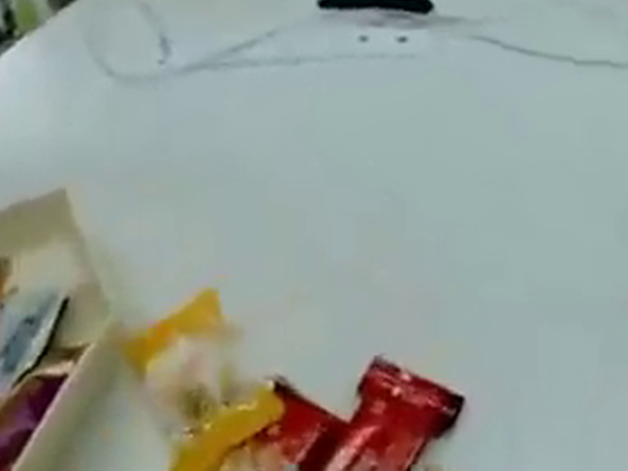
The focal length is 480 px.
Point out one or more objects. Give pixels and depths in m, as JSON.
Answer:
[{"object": "red wrapped bar", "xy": [361, 451], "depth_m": 0.144}, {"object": "yellow packet", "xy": [187, 345], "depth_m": 0.179}]

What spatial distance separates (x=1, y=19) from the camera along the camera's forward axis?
10.516 ft

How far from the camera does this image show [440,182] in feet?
0.807

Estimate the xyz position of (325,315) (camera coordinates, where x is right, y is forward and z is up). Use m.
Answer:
(0.005, 0.200, -0.034)

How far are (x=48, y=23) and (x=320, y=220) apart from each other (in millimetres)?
843

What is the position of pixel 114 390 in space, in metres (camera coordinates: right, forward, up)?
(-0.088, 0.190, -0.066)

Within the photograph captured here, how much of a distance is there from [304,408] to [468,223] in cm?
12.1

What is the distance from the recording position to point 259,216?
9.87 inches

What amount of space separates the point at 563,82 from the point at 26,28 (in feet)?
13.613

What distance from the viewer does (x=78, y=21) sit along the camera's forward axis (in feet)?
2.269

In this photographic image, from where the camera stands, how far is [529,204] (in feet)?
0.734

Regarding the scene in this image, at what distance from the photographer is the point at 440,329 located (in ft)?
0.608

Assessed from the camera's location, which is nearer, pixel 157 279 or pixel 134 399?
pixel 134 399

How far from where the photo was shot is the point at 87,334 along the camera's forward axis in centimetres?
20.3

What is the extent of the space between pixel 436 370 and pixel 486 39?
302mm

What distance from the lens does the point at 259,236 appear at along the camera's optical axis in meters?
0.239

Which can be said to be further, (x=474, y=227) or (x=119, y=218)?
(x=119, y=218)

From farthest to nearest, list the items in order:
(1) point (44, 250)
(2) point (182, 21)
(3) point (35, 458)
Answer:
(2) point (182, 21), (1) point (44, 250), (3) point (35, 458)
